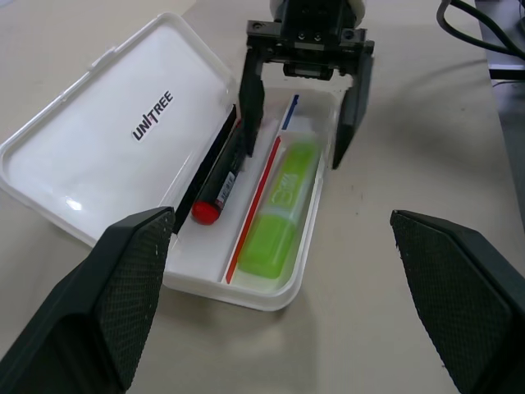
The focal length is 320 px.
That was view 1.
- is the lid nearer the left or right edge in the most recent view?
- Left.
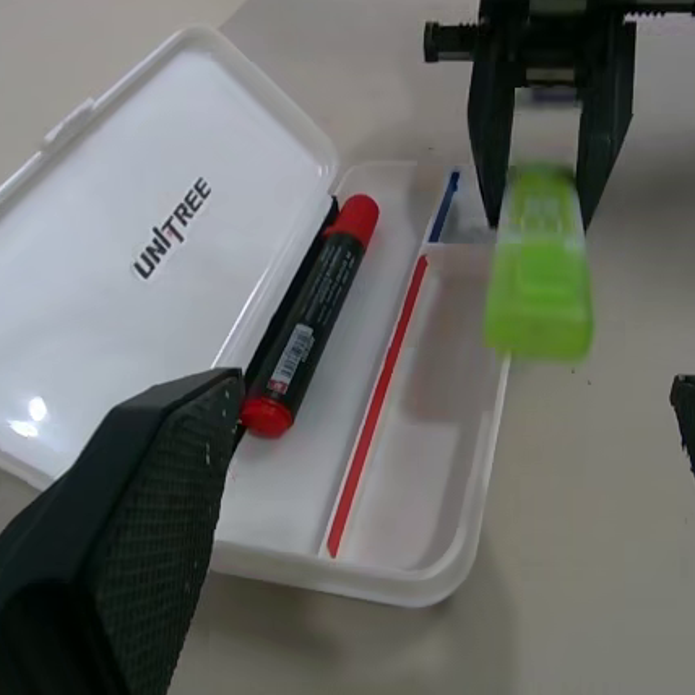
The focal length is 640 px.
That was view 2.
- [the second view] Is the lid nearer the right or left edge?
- Left.
